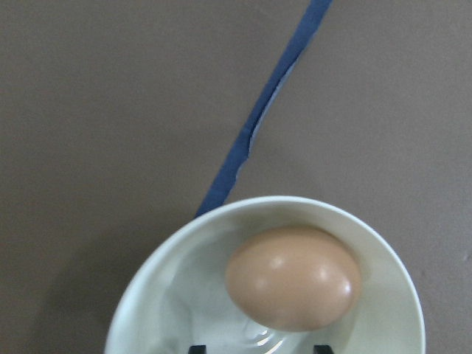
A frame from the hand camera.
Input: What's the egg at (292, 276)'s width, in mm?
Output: 44 millimeters.
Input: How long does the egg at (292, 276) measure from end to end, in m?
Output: 0.06 meters.
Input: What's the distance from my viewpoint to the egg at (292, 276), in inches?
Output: 5 inches.
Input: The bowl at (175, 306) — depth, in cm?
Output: 16 centimeters.
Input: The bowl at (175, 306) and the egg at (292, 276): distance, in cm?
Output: 6 centimeters.
